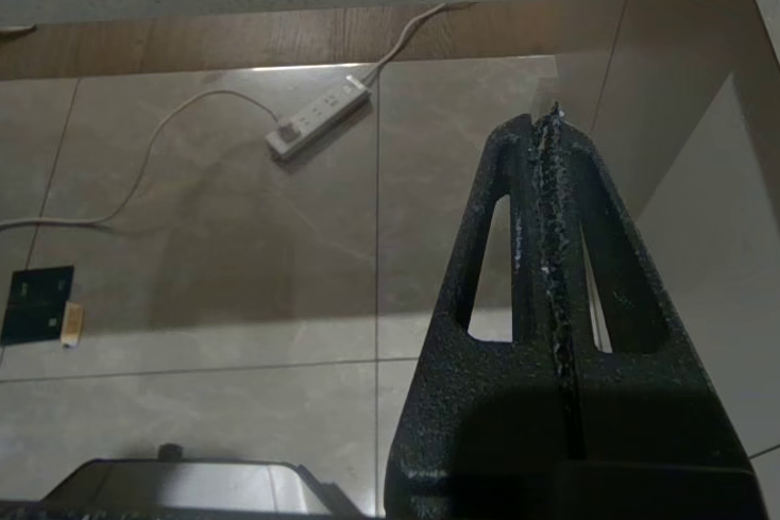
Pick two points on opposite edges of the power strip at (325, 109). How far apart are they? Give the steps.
Physical size ~ 21.3 cm
Edges: (271, 151), (361, 83)
Size in pixels = sqrt((361 - 271)**2 + (151 - 83)**2) = 113 px
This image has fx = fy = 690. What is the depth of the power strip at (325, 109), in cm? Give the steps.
Depth = focal length * physical size / size in pixels = 690 * 21.3 / 113 = 130.1 cm
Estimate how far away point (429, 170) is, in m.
1.266
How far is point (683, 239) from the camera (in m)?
0.616
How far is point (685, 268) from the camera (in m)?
0.616
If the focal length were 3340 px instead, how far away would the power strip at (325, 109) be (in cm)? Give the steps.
Depth = focal length * physical size / size in pixels = 3340 * 21.3 / 113 = 629.6 cm
